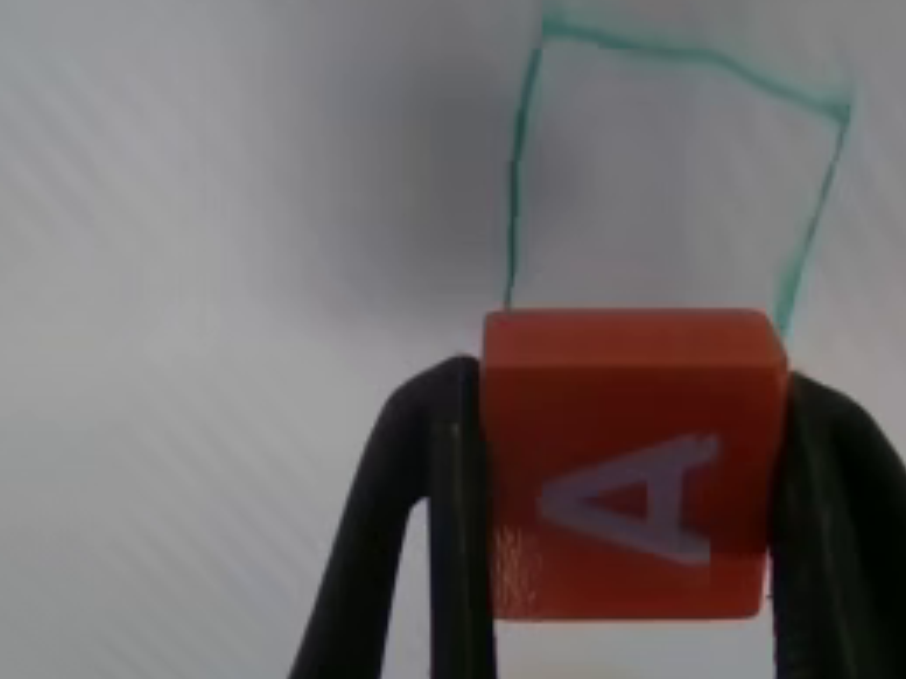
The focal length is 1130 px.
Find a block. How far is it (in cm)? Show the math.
Position in the image: (631, 397)
Edge pixels: (633, 313), (633, 617)
Span in pixels = 617 − 313 = 304 px
Physical span ≈ 3.1 cm
Distance = focal length × physical span ÷ span in pixels = 1130 × 3.1 ÷ 304 = 11.5 cm
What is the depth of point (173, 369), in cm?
15.6
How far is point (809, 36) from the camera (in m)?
0.135
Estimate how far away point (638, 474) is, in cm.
11.0
